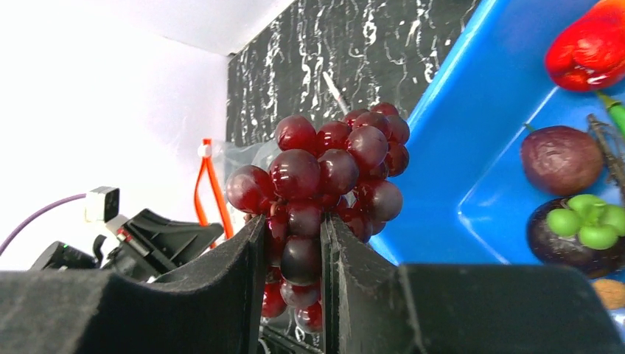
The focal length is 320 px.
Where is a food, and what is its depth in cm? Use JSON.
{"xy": [561, 153], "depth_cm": 25.1}
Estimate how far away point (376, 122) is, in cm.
15.1
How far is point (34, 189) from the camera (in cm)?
69.4
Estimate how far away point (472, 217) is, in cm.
35.4
